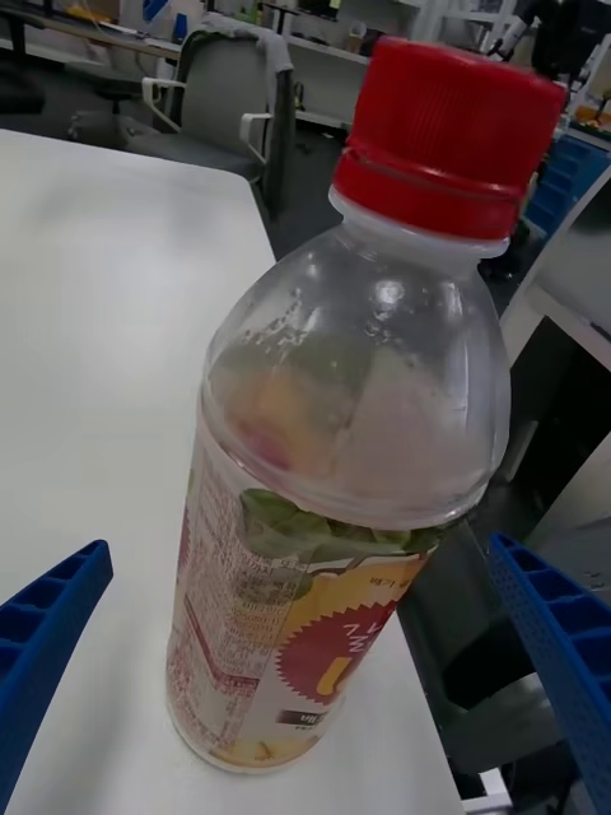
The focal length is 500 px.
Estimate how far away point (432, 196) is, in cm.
7.3
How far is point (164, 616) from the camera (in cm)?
21.4
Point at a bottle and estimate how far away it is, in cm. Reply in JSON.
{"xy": [346, 411], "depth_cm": 8.5}
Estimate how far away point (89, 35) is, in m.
2.945
